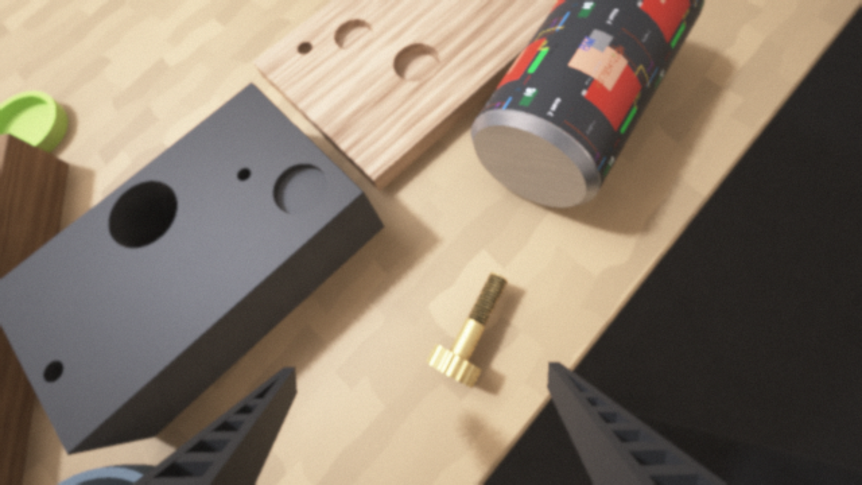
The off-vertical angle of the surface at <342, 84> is 90 degrees.
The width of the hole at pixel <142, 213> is 3.4 cm.
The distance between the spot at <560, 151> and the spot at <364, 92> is 12.9 cm.
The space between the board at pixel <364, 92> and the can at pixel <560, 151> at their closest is 0.6 cm.
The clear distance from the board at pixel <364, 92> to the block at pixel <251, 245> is 1.2 cm.
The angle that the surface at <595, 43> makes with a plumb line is 88 degrees.
